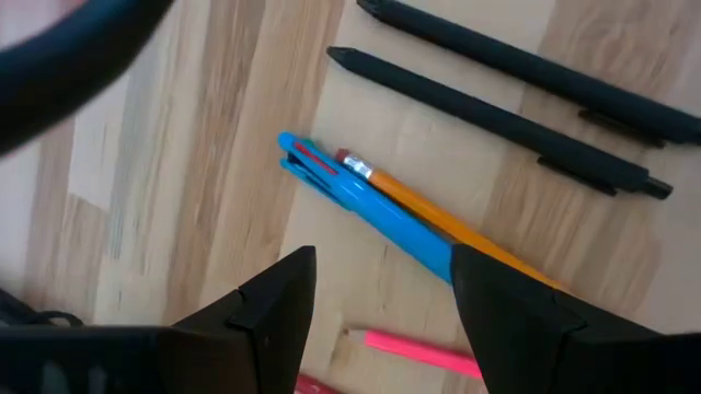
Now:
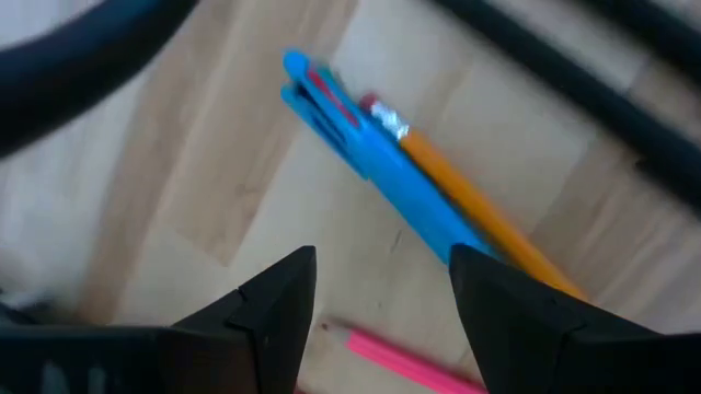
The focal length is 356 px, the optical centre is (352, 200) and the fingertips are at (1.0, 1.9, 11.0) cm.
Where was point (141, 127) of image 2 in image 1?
[188, 209]
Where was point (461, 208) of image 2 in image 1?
[424, 220]
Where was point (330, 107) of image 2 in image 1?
[315, 167]
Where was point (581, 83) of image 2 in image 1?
[484, 114]
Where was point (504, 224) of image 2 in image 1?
[458, 226]
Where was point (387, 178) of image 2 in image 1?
[365, 208]
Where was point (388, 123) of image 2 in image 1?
[358, 168]
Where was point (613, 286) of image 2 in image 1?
[551, 257]
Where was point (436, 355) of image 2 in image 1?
[435, 338]
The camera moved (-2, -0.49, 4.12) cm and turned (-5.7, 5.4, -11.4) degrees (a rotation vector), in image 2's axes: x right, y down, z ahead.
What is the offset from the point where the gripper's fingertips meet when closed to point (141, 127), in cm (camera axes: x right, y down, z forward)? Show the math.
In image 1: (188, 209)
Lens distortion: small
With the camera's turn undone = (188, 209) rotated by (5.7, -5.4, 11.4) degrees = (149, 135)
Shift in x = 149 - 141 = 8 px, too small to triangulate
Estimated depth: about 15.3 cm
Right of the camera = (x - centre x) * depth / focal length = (141 - 352) * 15.3 / 356 = -9.1 cm
Down from the camera = (y - centre y) * depth / focal length = (127 - 200) * 15.3 / 356 = -3.1 cm
Offset = (right, down, depth) - fingertips = (-9.1, -3.1, 15.3) - (1.0, 1.9, 11.0) = (-10.1, -5.0, 4.3) cm
Is that point where the fingertips would close? no
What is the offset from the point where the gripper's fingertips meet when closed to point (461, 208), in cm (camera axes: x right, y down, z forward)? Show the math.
In image 1: (424, 220)
Lens distortion: small
With the camera's turn undone = (424, 220) rotated by (5.7, -5.4, 11.4) degrees = (388, 195)
Shift in x = 388 - 461 = -73 px
Pixels from centre = 388 - 352 = 36 px
Depth = (focal length * move right - pixels from centre * move ahead) / shift = (356 * (-2) - 36 * 4.12) / (-73) = (-712 - 148.32) / (-73) = -860.32 / (-73) = 11.8 cm
Right of the camera = (x - centre x) * depth / focal length = (461 - 352) * 11.8 / 356 = 3.6 cm
Down from the camera = (y - centre y) * depth / focal length = (208 - 200) * 11.8 / 356 = 0.3 cm
Offset = (right, down, depth) - fingertips = (3.6, 0.3, 11.8) - (1.0, 1.9, 11.0) = (2.6, -1.6, 0.8) cm
Is that point where the fingertips would close? maybe
